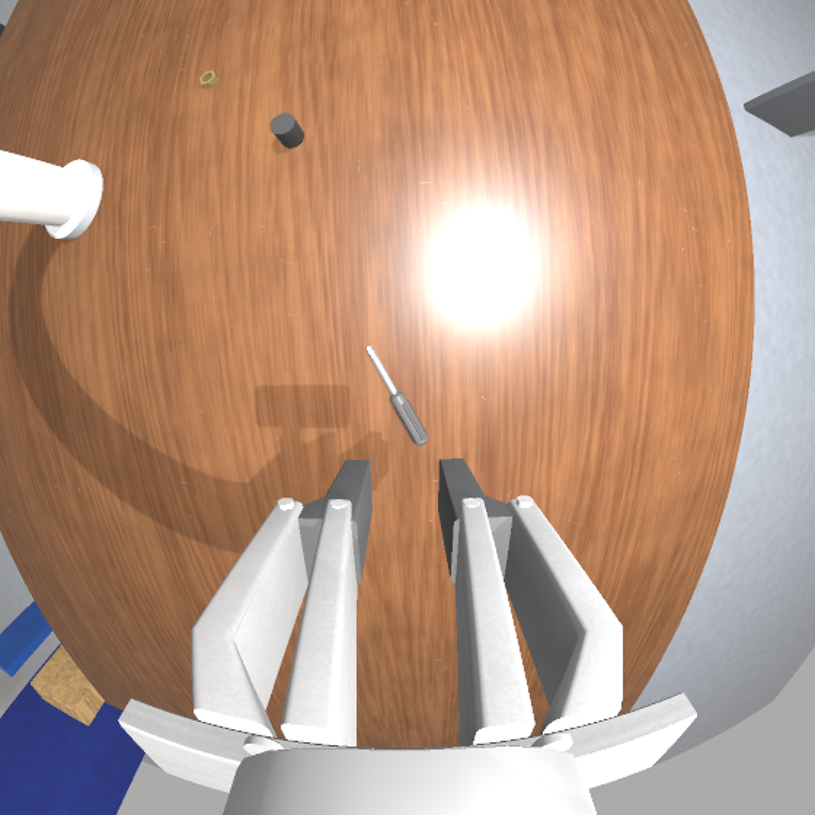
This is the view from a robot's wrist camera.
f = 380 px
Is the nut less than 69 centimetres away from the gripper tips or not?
Yes

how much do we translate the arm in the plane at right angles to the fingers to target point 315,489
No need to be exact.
8 centimetres to the left and 9 centimetres down in the gripper's own frame.

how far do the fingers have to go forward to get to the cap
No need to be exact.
It's 14 centimetres.

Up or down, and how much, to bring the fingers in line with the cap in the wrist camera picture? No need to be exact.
The cap is 22 centimetres up.

